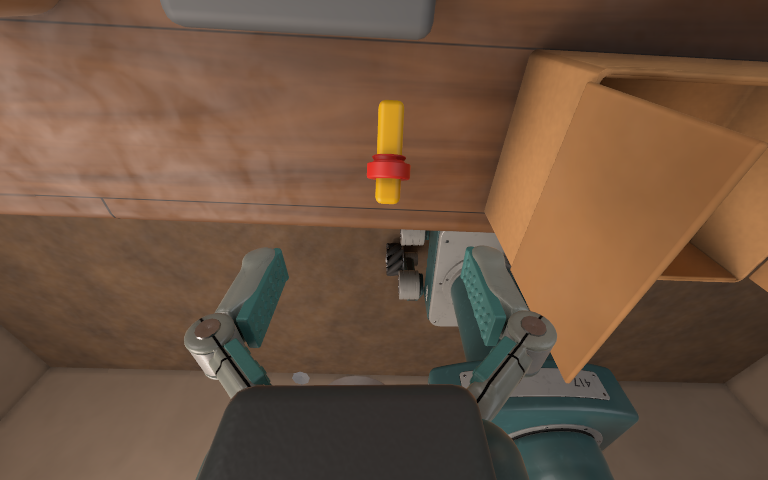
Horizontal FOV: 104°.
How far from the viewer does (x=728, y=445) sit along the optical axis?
1.72 m

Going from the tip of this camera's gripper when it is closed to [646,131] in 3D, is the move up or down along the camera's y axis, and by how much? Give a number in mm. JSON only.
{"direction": "up", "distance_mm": 50}

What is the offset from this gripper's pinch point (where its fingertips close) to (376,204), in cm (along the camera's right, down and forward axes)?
(-0.4, -4.3, 17.6)

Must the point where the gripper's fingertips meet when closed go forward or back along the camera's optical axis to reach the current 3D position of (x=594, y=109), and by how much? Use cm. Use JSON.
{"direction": "forward", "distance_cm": 2.3}

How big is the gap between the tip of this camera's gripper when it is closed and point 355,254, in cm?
121.8

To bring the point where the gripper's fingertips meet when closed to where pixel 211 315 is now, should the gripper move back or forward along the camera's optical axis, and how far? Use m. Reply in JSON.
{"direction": "back", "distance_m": 0.031}

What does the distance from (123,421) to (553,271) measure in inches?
93.58

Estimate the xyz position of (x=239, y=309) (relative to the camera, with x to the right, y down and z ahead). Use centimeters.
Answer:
(-4.5, 2.1, 9.3)

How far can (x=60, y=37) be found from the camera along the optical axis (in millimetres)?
213

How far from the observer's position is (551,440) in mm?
423

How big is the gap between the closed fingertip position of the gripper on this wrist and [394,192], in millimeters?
69

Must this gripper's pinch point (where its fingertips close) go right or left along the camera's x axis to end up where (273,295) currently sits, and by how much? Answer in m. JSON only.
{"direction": "left", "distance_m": 0.036}

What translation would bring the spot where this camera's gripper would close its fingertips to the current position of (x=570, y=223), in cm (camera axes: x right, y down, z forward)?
(10.2, -1.7, 3.8)

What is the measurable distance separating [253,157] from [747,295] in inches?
90.72

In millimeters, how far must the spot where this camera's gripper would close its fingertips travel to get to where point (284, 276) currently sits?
36

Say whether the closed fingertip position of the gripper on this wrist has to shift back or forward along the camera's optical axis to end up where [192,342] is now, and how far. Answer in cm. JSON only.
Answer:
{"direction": "back", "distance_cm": 3.9}

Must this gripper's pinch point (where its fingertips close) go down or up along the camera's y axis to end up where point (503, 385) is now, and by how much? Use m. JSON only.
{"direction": "down", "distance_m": 0.028}

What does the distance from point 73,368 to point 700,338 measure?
148.70 inches

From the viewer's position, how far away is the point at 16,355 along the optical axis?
1.71 meters

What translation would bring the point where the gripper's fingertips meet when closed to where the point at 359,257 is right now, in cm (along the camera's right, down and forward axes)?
(-10.6, 7.0, 122.1)
